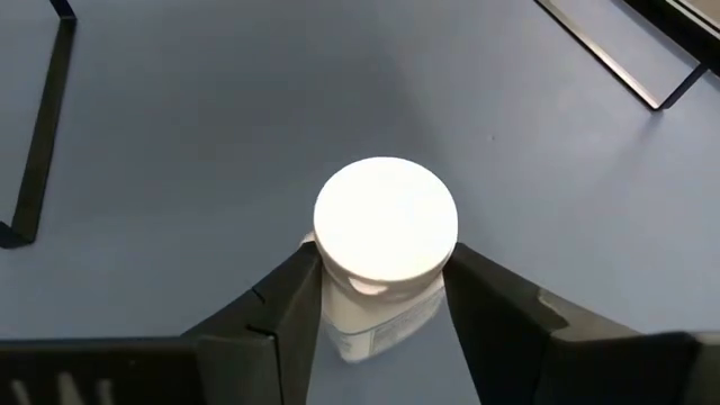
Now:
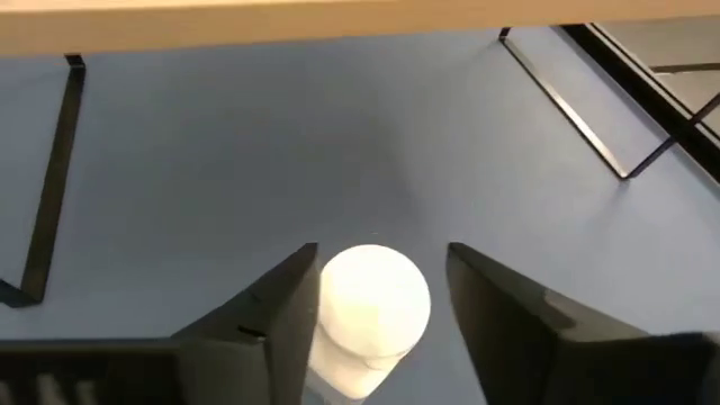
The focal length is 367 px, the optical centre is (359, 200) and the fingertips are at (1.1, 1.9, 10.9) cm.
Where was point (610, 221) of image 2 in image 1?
[641, 154]
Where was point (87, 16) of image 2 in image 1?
out of view
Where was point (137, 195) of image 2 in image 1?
[132, 139]
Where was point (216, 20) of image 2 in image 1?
out of view
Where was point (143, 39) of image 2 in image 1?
out of view
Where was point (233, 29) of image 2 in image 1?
out of view
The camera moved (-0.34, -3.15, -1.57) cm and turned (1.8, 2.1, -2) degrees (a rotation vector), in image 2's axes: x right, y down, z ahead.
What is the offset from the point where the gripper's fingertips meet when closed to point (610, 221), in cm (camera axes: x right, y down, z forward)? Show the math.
In image 1: (641, 154)
Lens distortion: small
Without the rotation = (641, 154) rotated by (-1.8, -2.1, 2) degrees = (621, 176)
Disparity in y = 176 - 221 = -45 px
Pixels from centre = 176 - 200 = -24 px
Depth = (focal length · move down - pixels from centre · move ahead) / disparity = (367 · (-3.15) - (-24) · (-1.57)) / (-45) = (-1156.05 - 37.68) / (-45) = -1193.73 / (-45) = 26.5 cm
Right of the camera ≈ 18.4 cm
Down from the camera ≈ 1.5 cm
Offset = (right, down, depth) - fingertips = (18.4, 1.5, 26.5) - (1.1, 1.9, 10.9) = (17.3, -0.4, 15.6) cm
Between the fingers? no
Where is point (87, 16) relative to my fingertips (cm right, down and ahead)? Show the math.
In image 1: out of view, so can't triangulate
Depth by eye ≈ 9.1 cm
Right of the camera = (x - centre x) · depth / focal length = (87 - 359) · 9.1 / 367 = -6.7 cm
Down from the camera = (y - centre y) · depth / focal length = (16 - 200) · 9.1 / 367 = -4.6 cm
Offset = (right, down, depth) - fingertips = (-6.7, -4.6, 9.1) - (1.1, 1.9, 10.9) = (-7.8, -6.5, -1.8) cm
Between the fingers? no
